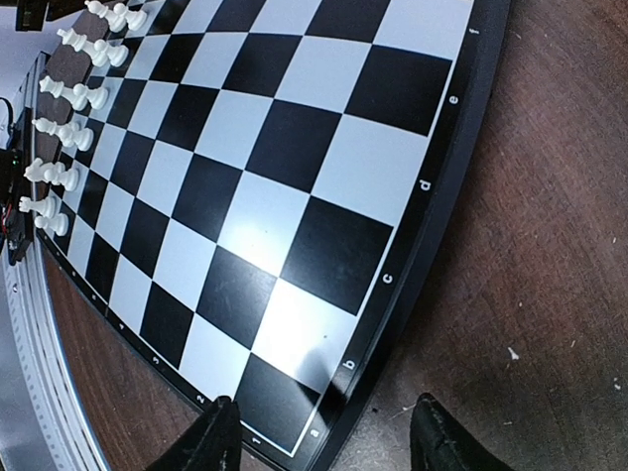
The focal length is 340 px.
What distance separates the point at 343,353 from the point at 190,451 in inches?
2.34

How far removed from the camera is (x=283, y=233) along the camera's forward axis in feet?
0.393

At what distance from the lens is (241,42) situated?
5.43 inches

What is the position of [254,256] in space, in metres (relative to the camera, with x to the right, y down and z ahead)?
(-0.022, 0.008, 0.124)

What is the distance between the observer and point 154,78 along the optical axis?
0.535 feet

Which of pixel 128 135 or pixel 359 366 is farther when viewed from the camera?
pixel 128 135

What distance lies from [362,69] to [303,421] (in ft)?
0.429

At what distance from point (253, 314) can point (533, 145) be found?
0.398 feet

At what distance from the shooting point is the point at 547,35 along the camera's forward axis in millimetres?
99

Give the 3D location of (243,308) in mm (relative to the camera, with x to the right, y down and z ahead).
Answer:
(-27, 28, 124)

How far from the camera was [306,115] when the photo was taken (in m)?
0.120

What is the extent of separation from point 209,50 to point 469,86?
0.404 feet

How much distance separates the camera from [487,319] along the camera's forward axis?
10.4 cm

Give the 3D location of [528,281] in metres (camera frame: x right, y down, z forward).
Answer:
(0.074, 0.016, 0.100)

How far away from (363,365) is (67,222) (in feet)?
0.696

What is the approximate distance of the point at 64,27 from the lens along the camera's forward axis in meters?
0.299

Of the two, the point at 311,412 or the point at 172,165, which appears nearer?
the point at 311,412

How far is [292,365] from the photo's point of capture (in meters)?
0.114

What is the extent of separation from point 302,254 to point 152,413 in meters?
0.145

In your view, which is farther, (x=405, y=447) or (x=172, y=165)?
(x=172, y=165)

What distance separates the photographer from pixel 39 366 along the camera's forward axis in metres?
0.232
